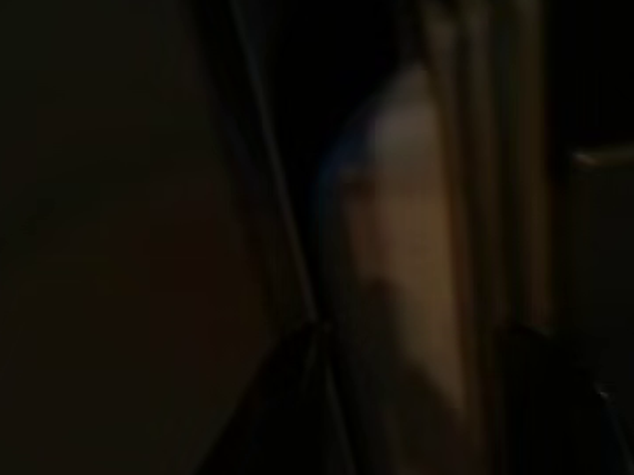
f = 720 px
[request] I'd like the distance from the camera to the spot at pixel [384, 250]. Answer in mm.
[reply] 98 mm from the camera.
[request] I'd like the distance from the camera to the spot at pixel [404, 197]. Answer in mm.
[reply] 94 mm from the camera.
[request] I'd like the distance from the camera to the spot at pixel [534, 305]. Answer in mm.
[reply] 100 mm from the camera.
[request] I'd like the distance from the camera to the spot at pixel [451, 458]. Answer in mm.
[reply] 110 mm from the camera.
[request] I'd like the distance from the camera to the spot at pixel [520, 220]. Answer in mm.
[reply] 95 mm from the camera.
[request] I'd like the distance from the camera to the spot at pixel [427, 74]. Answer in mm.
[reply] 90 mm from the camera.
[request] The spot at pixel [268, 139] — depth? Answer in mm.
[reply] Estimated at 98 mm.
[request] how far between the spot at pixel [384, 250] and the spot at pixel [451, 458]
Answer in mm.
[reply] 37 mm
